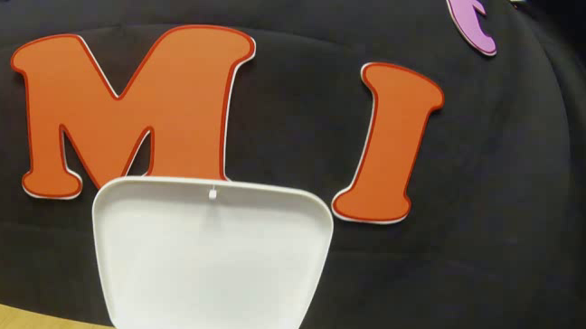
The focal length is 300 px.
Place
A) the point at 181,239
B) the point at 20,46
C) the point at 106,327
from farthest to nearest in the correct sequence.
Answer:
the point at 106,327
the point at 20,46
the point at 181,239

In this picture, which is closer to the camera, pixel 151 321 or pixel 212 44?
pixel 151 321

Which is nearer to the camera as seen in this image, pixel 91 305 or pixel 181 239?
pixel 181 239

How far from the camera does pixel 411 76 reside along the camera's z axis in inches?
15.51

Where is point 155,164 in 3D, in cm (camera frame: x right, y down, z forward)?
(-15.7, -0.4, 31.1)

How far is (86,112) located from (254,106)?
0.645 ft

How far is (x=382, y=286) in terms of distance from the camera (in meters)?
0.482

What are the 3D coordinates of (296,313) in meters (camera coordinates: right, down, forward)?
(0.009, 0.132, 0.204)

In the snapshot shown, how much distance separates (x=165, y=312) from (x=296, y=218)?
0.442ft

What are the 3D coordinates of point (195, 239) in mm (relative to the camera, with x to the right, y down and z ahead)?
(-64, 57, 179)

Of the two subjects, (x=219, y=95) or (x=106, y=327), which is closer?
(x=219, y=95)

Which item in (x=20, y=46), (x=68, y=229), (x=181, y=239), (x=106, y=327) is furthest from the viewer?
(x=106, y=327)

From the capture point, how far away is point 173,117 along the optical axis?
0.999 ft

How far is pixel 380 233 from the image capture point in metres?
0.442

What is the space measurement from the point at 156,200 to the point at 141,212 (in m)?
0.015

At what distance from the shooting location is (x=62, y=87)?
253mm

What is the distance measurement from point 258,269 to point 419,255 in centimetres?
40.5

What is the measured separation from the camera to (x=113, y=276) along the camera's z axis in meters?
0.167

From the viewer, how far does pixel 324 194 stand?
39.2cm

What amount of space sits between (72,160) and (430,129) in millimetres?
508

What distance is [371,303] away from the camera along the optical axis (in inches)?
19.41

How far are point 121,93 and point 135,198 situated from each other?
7.47 inches

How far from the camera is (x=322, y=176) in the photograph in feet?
1.261
